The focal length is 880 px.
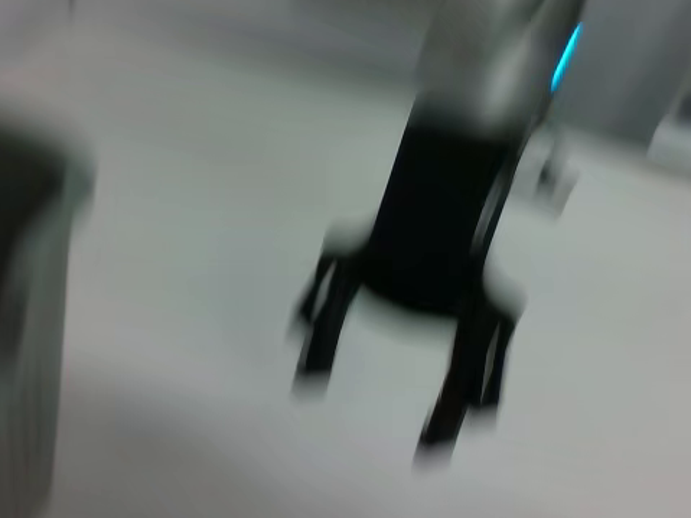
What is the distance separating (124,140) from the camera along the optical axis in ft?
2.33

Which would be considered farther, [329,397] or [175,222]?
[175,222]

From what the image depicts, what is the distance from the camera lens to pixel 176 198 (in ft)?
2.15

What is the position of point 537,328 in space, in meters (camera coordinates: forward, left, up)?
(0.611, -0.130, -0.047)

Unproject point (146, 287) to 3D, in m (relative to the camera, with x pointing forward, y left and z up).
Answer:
(0.568, 0.130, -0.019)

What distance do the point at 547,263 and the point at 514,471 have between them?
0.716ft

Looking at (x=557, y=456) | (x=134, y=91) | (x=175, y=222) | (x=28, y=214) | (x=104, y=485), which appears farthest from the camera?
(x=134, y=91)

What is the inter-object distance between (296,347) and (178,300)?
0.08 metres

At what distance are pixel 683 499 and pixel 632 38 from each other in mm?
440

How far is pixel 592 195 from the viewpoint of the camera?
779 mm

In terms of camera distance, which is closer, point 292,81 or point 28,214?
point 28,214

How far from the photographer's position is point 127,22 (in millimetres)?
818

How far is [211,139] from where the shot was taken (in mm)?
737

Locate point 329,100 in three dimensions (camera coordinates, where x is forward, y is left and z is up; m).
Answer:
(0.833, 0.015, 0.151)

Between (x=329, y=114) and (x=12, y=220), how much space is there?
0.51m

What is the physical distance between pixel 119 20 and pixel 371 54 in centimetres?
24.5

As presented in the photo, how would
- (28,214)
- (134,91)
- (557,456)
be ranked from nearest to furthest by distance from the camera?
(28,214)
(557,456)
(134,91)

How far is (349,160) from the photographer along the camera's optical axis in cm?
75.2

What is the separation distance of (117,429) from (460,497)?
187 millimetres

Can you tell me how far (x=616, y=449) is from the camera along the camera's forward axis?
0.53 meters

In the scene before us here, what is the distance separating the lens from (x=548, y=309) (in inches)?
24.90

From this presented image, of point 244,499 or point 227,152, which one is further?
point 227,152

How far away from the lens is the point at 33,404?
0.30m
